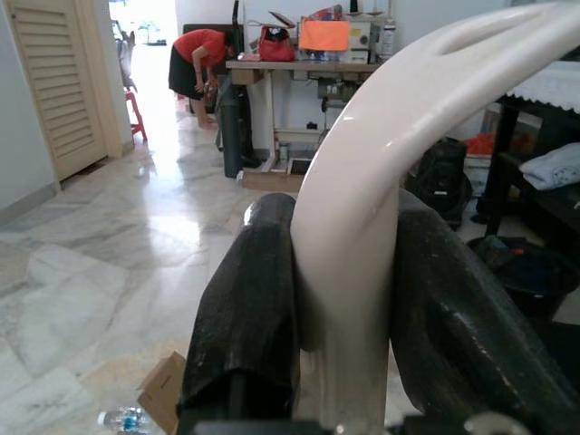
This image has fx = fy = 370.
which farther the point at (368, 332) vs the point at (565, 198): The point at (565, 198).
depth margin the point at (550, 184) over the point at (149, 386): 23.5 cm.
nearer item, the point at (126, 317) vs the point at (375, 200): The point at (375, 200).
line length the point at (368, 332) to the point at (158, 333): 120.4 cm.
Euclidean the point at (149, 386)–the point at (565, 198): 125.1 cm.
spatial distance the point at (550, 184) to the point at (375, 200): 129.5 cm.
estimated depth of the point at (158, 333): 113.9 cm.
